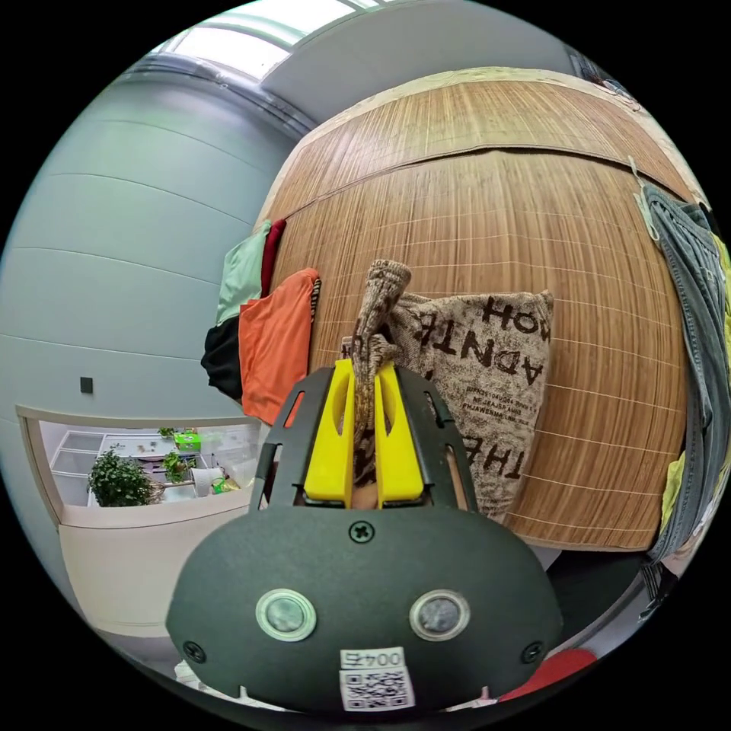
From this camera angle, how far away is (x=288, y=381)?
501 millimetres

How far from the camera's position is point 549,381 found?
0.23m

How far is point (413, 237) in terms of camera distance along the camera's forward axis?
37.3 centimetres

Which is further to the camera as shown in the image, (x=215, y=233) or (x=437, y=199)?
(x=215, y=233)

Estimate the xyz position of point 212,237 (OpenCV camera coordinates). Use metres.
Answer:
(-1.106, -0.959, 1.087)

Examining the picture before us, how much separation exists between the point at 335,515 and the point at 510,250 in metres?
0.41

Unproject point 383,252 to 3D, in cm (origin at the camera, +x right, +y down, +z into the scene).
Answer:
(3.1, -25.5, 41.1)

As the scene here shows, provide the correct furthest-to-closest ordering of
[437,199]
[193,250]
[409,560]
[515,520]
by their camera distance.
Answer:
[193,250]
[437,199]
[515,520]
[409,560]

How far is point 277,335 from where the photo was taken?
1.773ft

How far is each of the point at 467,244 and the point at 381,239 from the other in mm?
191

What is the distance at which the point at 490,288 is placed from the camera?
0.29 m

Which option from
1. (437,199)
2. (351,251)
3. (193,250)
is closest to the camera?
(437,199)

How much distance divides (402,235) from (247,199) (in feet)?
5.48

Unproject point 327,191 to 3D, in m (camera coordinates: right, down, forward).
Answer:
(-0.139, -0.599, 0.548)

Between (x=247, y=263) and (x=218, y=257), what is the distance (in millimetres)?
900

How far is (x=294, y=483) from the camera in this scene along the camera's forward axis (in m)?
0.06

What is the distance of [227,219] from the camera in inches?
44.11

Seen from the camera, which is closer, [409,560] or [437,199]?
[409,560]

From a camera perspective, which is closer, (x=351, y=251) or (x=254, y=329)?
(x=351, y=251)

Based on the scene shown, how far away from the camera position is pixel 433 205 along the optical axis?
1.143ft

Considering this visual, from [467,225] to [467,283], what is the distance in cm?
12.5

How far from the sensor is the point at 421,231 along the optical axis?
14.32 inches

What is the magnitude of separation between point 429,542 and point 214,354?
88.2 cm
